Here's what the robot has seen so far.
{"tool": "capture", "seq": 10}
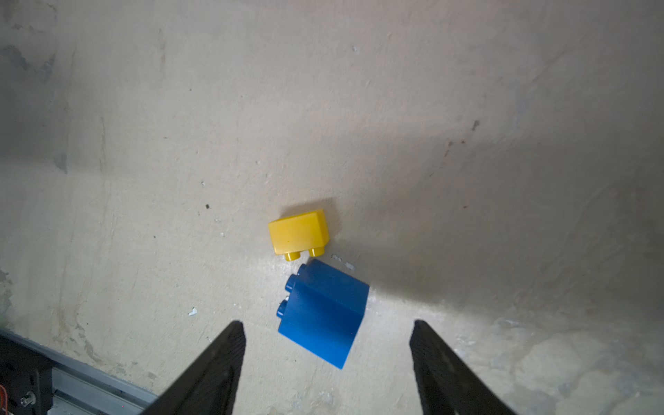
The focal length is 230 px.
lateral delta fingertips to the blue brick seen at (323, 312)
left 0.1 cm
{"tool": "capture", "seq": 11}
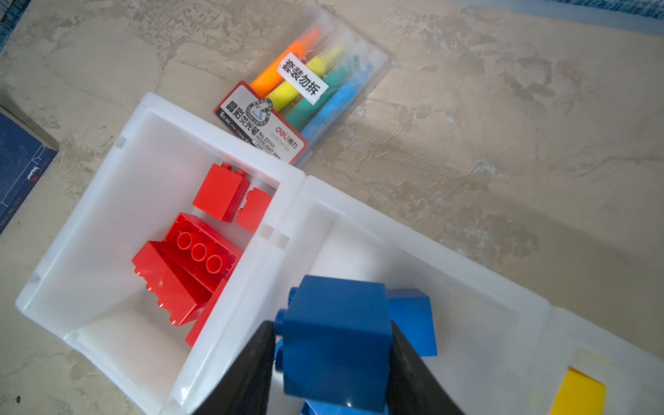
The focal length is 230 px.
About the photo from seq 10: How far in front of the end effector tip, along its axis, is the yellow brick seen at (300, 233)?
5.2 cm
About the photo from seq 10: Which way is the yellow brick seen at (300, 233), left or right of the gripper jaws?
left
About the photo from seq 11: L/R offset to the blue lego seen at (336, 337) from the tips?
right 0.4 cm
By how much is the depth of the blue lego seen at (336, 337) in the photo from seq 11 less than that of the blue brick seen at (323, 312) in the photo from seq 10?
4.1 cm
